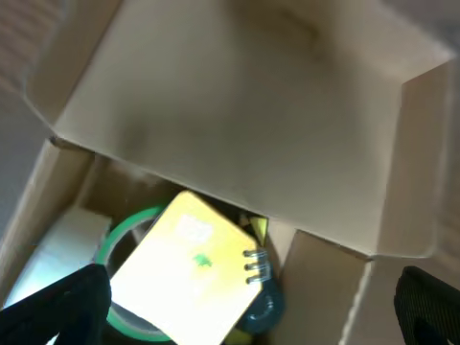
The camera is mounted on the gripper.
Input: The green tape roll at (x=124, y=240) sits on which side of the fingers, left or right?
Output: left
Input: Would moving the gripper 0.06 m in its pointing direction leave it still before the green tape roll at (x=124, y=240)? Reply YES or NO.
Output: YES
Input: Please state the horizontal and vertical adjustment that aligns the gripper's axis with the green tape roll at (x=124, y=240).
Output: left: 0.080 m / down: 0.053 m
